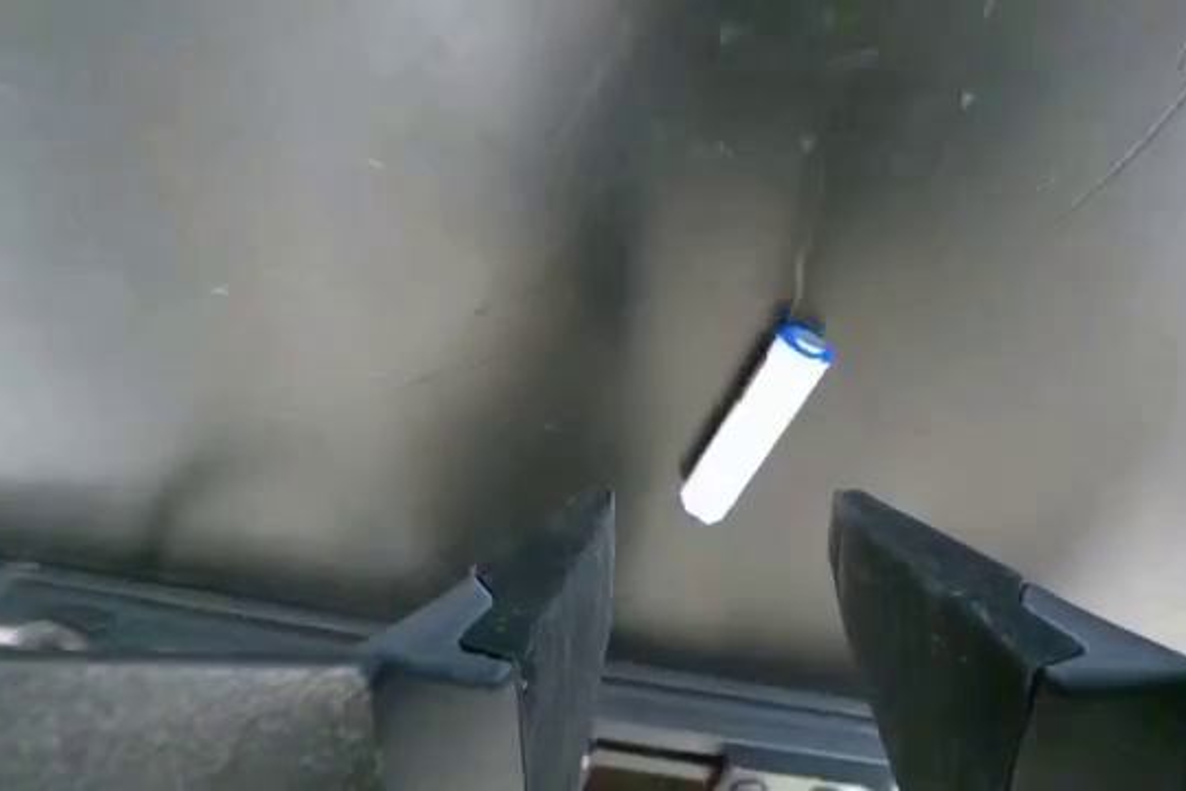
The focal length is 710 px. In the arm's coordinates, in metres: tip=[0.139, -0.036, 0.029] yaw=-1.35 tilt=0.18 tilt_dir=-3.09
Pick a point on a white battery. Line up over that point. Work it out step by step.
White battery: pixel (798, 359)
Where the gripper would land: (713, 396)
Error right in the image ≈ 0.016 m
Error up in the image ≈ 0.010 m
Image right, in the arm's axes = (cos(yaw), sin(yaw)) = (cos(-1.35), sin(-1.35)) = (0.219, -0.976)
Image up, in the arm's axes = (-sin(yaw), cos(yaw)) = (0.976, 0.219)
Move = error right * image right + error up * image up = 0.016 * (0.219, -0.976) + 0.010 * (0.976, 0.219) = (0.013, -0.013) m
Goal = tip + move = (0.139, -0.036) + (0.013, -0.013) = (0.152, -0.049) m
Distance to move = sqrt(0.013^2 + (-0.013)^2) = 0.018 m
Already lined up (within 0.02 m)? 0.018 < 0.02, so yes
